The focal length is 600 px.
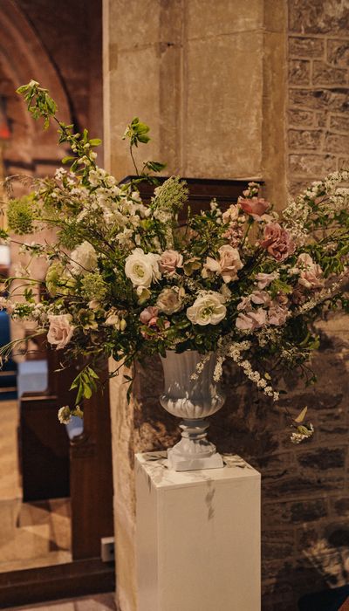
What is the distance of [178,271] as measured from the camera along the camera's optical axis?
1.83 metres

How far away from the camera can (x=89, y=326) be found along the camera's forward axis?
5.83 ft

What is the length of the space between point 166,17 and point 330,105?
800mm

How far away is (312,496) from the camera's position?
9.04 feet

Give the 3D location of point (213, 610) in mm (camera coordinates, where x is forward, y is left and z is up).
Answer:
(2004, -129, -1013)

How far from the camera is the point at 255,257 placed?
1855mm

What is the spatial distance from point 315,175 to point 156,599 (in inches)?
71.0

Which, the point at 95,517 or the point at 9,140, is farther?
the point at 9,140

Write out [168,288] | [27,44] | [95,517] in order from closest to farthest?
[168,288] → [95,517] → [27,44]

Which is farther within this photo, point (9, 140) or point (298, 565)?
point (9, 140)

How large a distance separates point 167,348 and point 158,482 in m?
0.46

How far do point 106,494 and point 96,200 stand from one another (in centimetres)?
176

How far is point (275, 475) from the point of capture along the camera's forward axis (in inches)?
106

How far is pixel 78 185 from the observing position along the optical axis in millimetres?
2018

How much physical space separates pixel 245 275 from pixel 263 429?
1036 millimetres

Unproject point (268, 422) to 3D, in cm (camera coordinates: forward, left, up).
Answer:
(267, -41, -51)

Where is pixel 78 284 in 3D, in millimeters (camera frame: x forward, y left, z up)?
(1846, 292, 63)

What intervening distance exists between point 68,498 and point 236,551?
1949 mm

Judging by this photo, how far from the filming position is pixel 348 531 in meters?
2.81

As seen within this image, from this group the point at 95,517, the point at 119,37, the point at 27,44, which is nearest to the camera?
the point at 119,37

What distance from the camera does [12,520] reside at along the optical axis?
3.46 m

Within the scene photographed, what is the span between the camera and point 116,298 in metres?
1.81

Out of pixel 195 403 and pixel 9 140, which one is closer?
pixel 195 403
